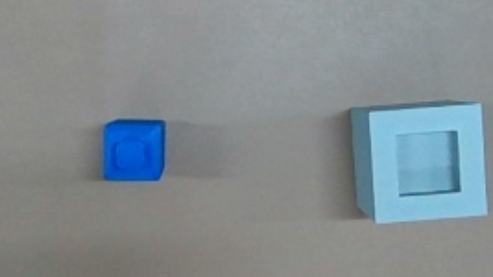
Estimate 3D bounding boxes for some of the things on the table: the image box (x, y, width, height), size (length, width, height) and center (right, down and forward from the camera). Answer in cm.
small blue cube: [103, 118, 63, 63]; [4.8, 4.5, 7.6]; [-9.1, 0.7, 60.3] cm
light blue square block: [351, 102, 136, 121]; [9.7, 9.2, 8.0]; [14.0, 1.5, 61.0] cm

